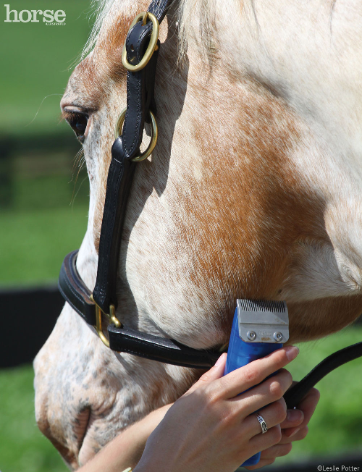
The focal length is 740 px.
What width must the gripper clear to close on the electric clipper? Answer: Roughly 57 millimetres.
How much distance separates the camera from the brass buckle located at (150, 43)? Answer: It's roughly 747 millimetres from the lens.
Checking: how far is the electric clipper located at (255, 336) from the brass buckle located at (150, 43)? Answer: The distance is about 313 millimetres.
